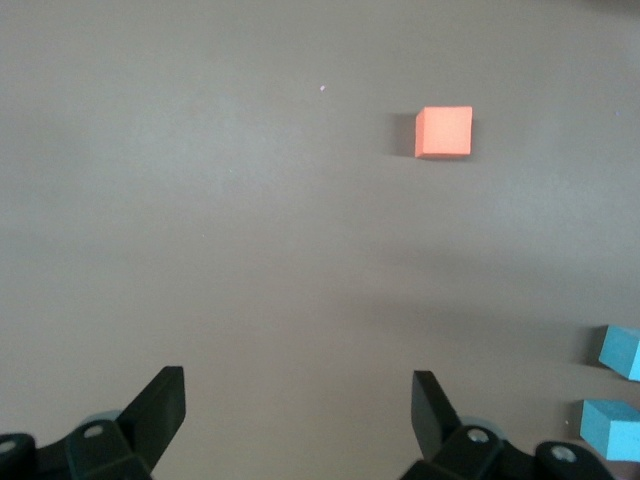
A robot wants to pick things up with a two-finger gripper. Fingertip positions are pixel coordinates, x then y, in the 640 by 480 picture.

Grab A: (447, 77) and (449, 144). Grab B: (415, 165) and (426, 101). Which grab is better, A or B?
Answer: B

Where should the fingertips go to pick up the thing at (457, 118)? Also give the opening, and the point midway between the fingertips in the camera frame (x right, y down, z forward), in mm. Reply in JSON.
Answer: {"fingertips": [[439, 166], [443, 100]], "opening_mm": 90, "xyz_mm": [164, -152, 535]}

